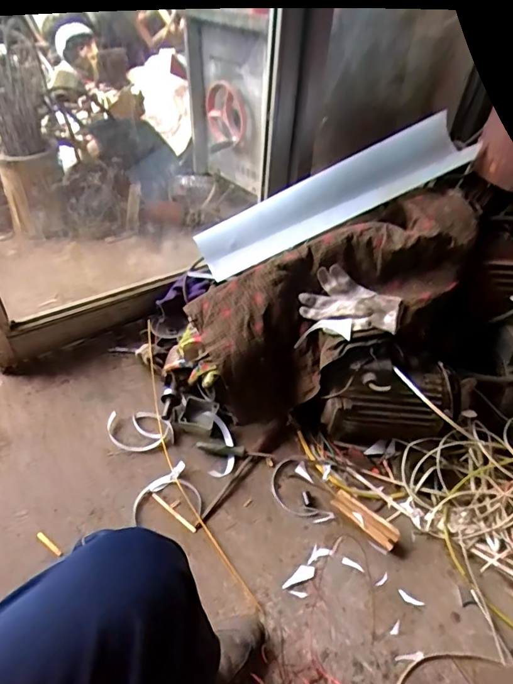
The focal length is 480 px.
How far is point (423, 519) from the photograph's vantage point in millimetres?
901

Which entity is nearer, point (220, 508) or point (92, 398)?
point (220, 508)

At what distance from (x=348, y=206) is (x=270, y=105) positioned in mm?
291

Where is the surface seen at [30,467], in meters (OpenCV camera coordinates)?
(-0.452, 0.251, 0.951)

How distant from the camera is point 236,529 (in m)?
0.882

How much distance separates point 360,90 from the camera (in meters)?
1.202

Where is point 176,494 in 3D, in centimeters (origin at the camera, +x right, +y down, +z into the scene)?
(-15.4, 29.5, 92.0)

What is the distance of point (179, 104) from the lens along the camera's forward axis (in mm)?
1599

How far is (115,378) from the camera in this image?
3.636ft

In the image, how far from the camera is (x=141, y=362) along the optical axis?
113.7cm

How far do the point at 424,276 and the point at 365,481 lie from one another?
422 millimetres

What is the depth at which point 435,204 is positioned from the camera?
97.5 centimetres

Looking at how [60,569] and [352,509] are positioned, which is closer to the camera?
[60,569]

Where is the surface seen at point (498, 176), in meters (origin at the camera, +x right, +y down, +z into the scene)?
(0.499, -0.341, 0.982)

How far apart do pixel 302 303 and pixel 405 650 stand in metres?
0.620

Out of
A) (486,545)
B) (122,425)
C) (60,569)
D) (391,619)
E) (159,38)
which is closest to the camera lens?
(60,569)

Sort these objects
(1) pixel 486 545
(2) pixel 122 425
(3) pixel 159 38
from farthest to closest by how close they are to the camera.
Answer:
(3) pixel 159 38
(2) pixel 122 425
(1) pixel 486 545

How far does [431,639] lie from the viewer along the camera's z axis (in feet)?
2.556

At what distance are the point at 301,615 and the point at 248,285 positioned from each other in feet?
1.952

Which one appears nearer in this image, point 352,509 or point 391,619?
point 391,619

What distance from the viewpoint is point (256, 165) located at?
1.414 m

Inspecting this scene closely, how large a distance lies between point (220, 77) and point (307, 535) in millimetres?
1216

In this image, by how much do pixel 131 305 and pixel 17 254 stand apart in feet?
1.549
